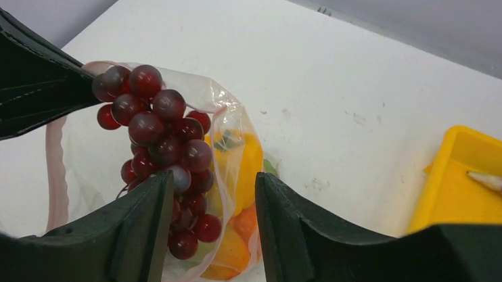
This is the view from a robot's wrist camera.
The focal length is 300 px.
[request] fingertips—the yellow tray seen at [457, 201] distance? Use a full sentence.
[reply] Distance from the claw tips to the yellow tray seen at [457, 201] is estimated at 17.4in.
